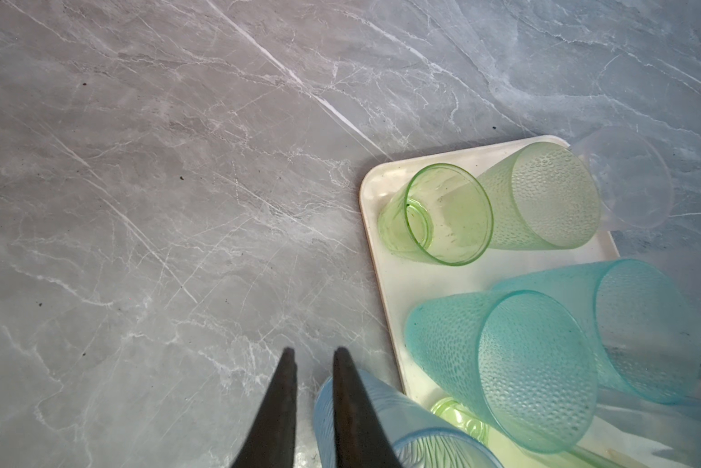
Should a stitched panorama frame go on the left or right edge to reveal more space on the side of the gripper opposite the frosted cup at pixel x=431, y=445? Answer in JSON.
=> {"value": "left"}
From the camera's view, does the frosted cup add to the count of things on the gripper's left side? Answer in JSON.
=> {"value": "no"}
